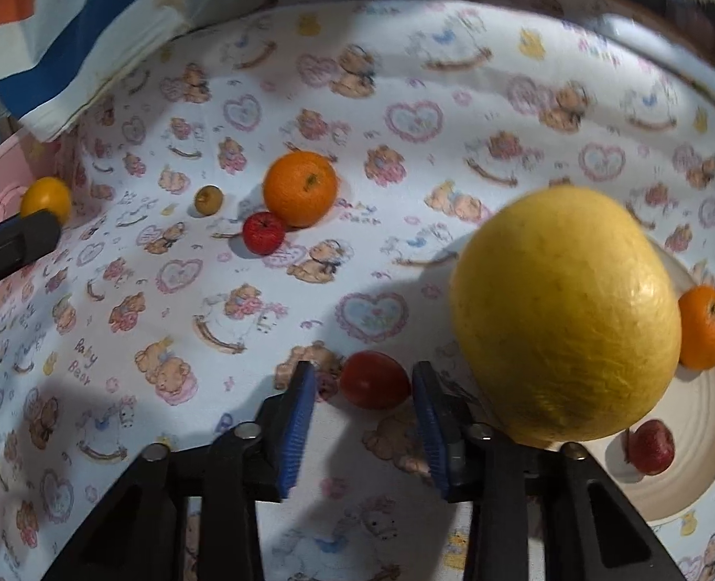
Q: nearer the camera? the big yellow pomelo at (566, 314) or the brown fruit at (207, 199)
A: The big yellow pomelo
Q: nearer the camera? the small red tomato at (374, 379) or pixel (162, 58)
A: The small red tomato at (374, 379)
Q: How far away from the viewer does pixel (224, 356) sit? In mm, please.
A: 149mm
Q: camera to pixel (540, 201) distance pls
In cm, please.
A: 8.0cm
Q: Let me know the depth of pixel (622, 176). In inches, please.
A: 6.2in
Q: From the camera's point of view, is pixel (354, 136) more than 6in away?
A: Yes
